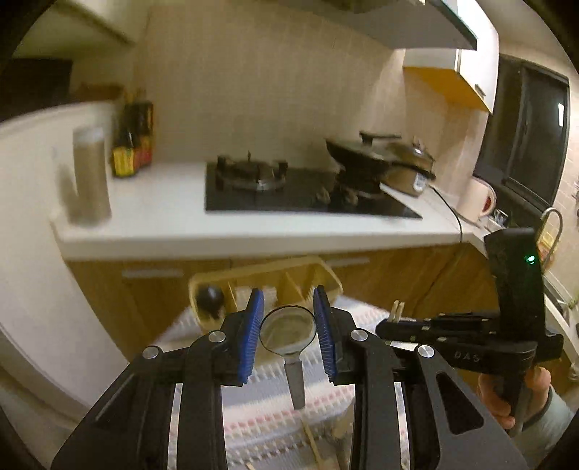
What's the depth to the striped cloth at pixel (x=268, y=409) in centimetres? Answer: That's 25.3 centimetres.
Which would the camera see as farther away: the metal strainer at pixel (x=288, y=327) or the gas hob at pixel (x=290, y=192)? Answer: Looks like the gas hob.
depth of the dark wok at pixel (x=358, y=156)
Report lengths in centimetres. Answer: Approximately 67.8 centimetres.
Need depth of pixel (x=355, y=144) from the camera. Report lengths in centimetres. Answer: Pixel (x=355, y=144) sits about 74.0 centimetres away.
